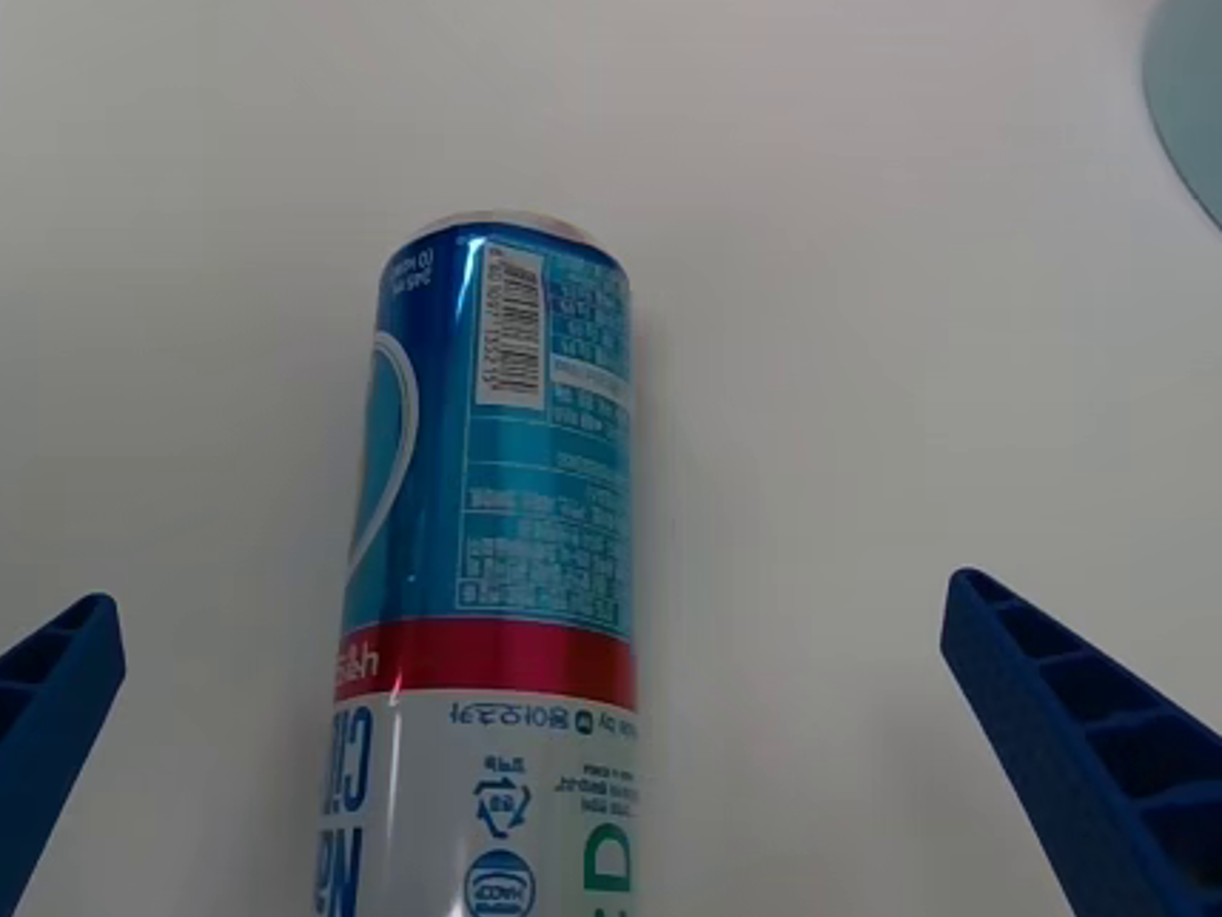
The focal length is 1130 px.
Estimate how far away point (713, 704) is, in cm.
22.3
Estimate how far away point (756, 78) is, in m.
0.307
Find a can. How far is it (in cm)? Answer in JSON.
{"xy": [479, 793], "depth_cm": 16.5}
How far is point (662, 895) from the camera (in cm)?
20.5
